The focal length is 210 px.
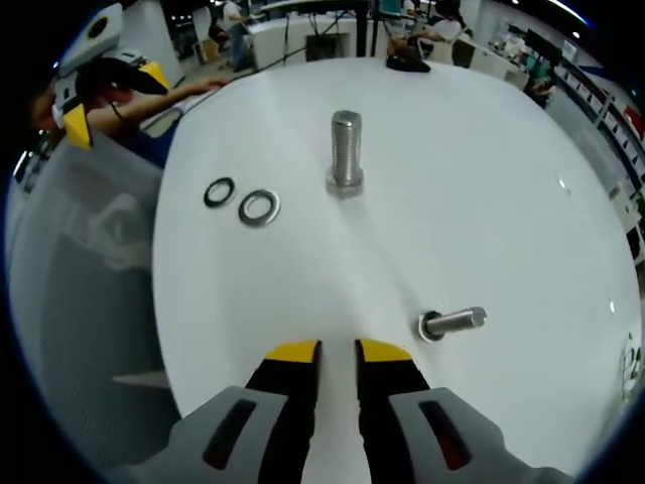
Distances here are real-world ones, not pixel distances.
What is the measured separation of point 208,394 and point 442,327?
0.158 m

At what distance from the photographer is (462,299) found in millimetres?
129

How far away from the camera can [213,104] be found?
0.273 metres

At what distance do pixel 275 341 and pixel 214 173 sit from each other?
17.4cm

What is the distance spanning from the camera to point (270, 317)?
5.13 inches

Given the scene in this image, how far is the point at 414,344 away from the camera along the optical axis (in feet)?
0.390

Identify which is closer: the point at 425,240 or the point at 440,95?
the point at 425,240

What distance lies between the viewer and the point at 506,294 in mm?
127

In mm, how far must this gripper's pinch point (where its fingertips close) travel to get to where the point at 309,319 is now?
23

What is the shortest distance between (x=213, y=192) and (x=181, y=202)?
4.0 cm

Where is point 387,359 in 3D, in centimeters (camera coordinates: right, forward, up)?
(2.5, 8.3, -5.0)

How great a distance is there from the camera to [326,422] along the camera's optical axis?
0.099 m

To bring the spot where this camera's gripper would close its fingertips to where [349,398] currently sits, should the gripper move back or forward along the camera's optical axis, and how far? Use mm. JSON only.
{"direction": "back", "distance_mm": 19}

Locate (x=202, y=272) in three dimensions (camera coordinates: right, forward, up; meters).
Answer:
(-0.100, 0.145, -0.021)

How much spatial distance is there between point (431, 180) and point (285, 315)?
0.167m

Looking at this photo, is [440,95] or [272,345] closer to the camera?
[272,345]

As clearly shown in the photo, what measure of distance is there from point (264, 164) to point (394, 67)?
37.0 centimetres

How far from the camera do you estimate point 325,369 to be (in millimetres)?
115

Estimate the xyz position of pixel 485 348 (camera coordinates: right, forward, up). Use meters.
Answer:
(0.113, 0.112, -0.075)

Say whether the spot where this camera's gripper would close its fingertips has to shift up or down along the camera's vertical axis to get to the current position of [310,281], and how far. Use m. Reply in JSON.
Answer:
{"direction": "up", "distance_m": 0.038}

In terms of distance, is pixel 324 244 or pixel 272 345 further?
pixel 324 244

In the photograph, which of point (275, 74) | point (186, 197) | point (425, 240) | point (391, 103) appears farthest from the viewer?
point (275, 74)

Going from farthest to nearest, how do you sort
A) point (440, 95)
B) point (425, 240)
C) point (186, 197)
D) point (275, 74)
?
point (275, 74)
point (440, 95)
point (186, 197)
point (425, 240)

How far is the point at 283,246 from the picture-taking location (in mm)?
152

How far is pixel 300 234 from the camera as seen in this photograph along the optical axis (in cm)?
15.5

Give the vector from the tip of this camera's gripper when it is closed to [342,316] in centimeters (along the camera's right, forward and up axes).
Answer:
(0.4, 0.4, 1.7)

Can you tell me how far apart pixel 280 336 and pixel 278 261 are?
52 millimetres
